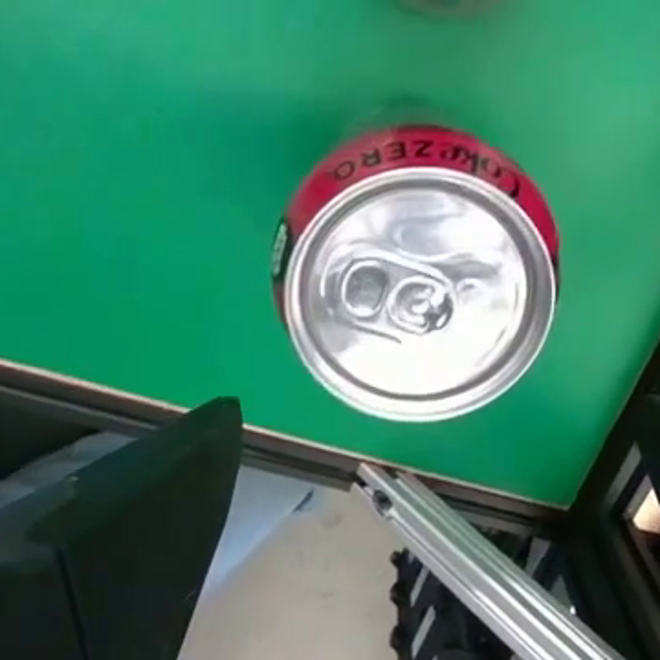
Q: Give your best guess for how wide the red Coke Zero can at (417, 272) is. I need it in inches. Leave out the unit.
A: 2.3
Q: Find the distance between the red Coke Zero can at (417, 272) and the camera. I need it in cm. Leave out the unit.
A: 12.1
